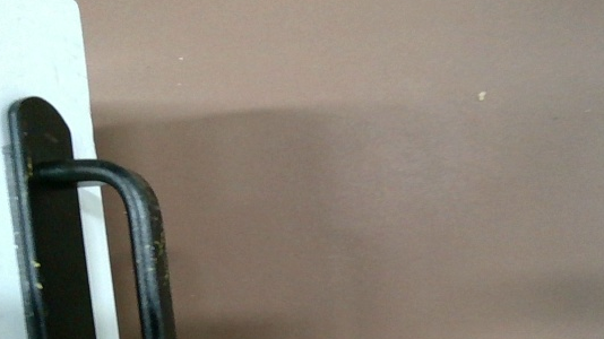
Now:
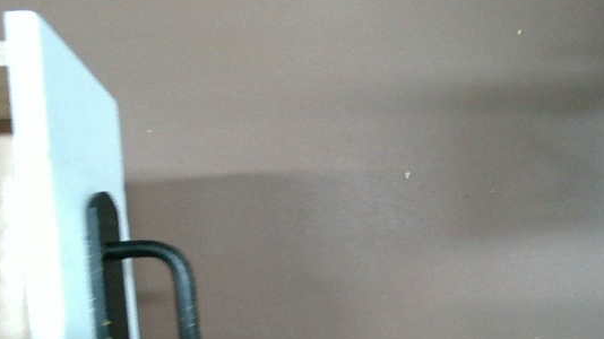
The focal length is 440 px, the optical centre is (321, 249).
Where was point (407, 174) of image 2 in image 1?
[482, 95]
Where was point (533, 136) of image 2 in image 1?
out of view
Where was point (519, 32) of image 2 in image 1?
out of view
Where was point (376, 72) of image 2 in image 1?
out of view
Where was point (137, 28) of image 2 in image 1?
out of view
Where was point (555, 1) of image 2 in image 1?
out of view
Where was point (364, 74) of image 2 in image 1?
out of view
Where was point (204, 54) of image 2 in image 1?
out of view
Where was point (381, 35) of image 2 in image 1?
out of view
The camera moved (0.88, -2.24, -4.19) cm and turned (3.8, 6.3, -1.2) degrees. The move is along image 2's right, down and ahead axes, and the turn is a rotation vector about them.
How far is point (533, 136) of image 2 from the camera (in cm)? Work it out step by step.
Match in image 1: out of view, so can't triangulate
Depth by eye: about 35.3 cm
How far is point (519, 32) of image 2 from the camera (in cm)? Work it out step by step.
Match in image 1: out of view, so can't triangulate
Depth by eye: about 35.7 cm
